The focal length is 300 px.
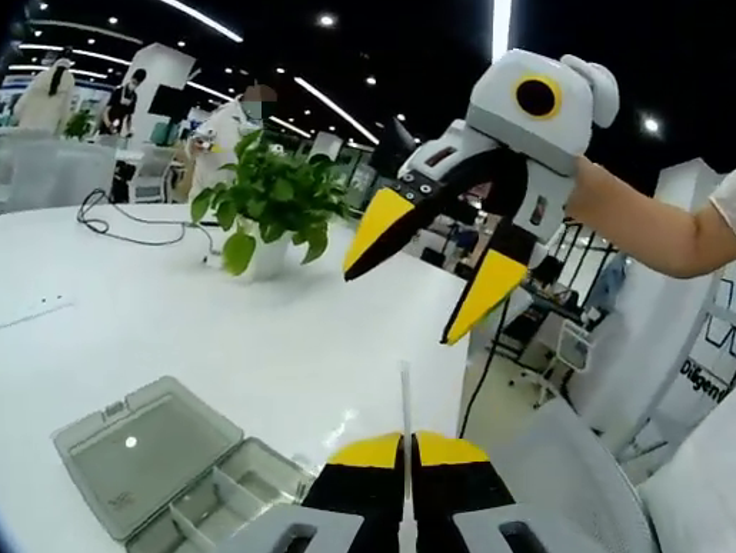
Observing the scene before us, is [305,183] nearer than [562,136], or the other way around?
[562,136]

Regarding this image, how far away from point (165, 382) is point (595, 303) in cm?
296.3

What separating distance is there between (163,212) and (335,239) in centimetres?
78.7

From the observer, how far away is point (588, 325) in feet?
7.125

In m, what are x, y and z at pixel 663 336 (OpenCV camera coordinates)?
(2.036, 0.374, 1.297)

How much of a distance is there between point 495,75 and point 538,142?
0.153ft

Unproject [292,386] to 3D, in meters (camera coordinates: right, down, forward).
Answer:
(-0.102, 0.141, 0.369)

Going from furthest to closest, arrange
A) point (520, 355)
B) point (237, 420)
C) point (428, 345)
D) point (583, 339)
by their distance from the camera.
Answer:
point (520, 355), point (583, 339), point (428, 345), point (237, 420)

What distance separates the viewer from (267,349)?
428 millimetres

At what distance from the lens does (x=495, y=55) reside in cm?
207.8

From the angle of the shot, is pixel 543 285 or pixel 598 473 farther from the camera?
pixel 543 285

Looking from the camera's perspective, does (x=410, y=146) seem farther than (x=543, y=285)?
No

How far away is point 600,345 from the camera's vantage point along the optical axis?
6.217 feet

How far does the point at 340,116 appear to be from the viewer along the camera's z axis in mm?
5074

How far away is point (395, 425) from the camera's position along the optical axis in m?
0.363

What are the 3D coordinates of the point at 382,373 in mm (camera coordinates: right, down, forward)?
(22, 159, 478)

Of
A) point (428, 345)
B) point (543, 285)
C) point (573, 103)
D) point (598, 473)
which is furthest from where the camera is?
point (543, 285)

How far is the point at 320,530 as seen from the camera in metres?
0.046

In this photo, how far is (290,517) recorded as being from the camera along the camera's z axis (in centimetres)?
4.9

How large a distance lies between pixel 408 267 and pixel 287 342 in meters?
1.018

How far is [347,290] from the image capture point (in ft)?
2.650

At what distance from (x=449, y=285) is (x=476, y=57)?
3016 millimetres

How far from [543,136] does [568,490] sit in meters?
0.277
